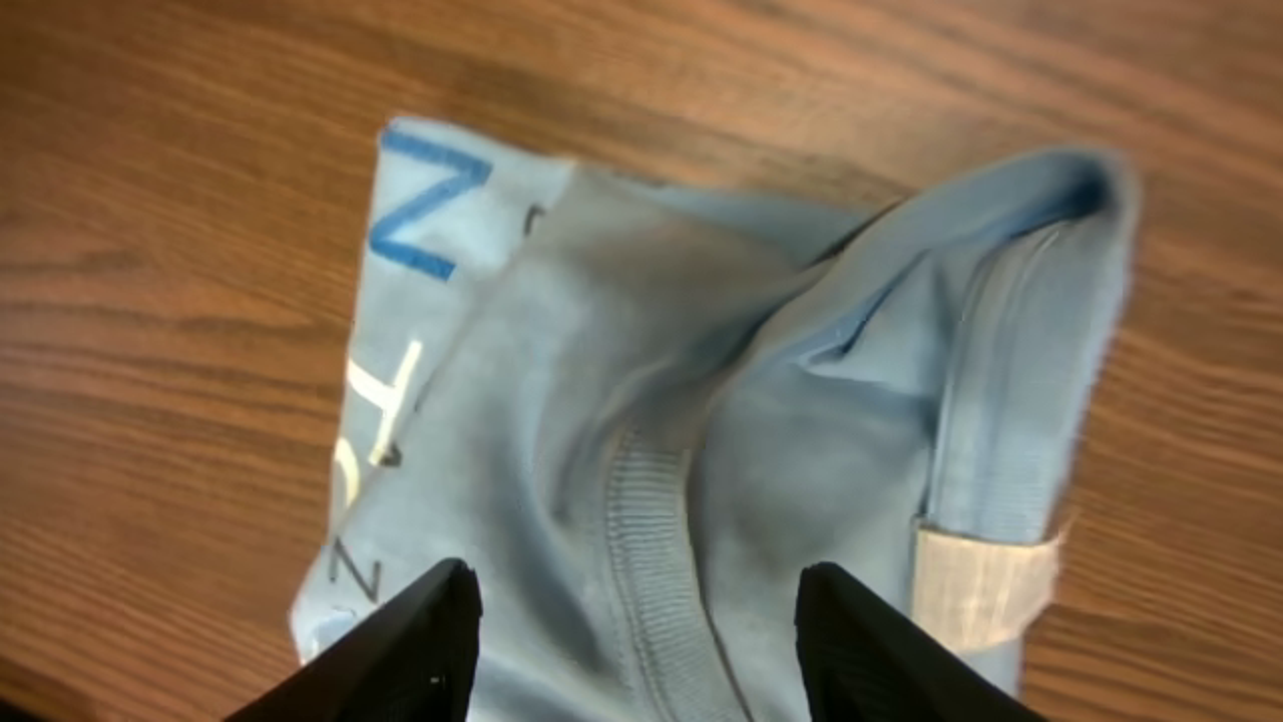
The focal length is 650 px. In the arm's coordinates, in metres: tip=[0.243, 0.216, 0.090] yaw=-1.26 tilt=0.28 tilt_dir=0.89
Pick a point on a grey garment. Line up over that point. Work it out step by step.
Grey garment: pixel (710, 398)
Going straight down, the gripper lands at: (680, 443)
Offset right in the picture ≈ 0.007 m
Offset up in the picture ≈ 0.011 m
Picture right, in the arm's axes = (cos(yaw), sin(yaw)) = (cos(-1.26), sin(-1.26)) = (0.306, -0.952)
Picture up, in the arm's axes = (-sin(yaw), cos(yaw)) = (0.952, 0.306)
Move = offset right × picture right + offset up × picture up = 0.007 × (0.306, -0.952) + 0.011 × (0.952, 0.306) = (0.013, -0.003) m
Target = tip + move = (0.243, 0.216) + (0.013, -0.003) = (0.256, 0.213) m
Distance to move = √(0.013² + (-0.003)²) = 0.013 m
Lined up before moving (within 0.02 m)? 0.013 < 0.02, so yes
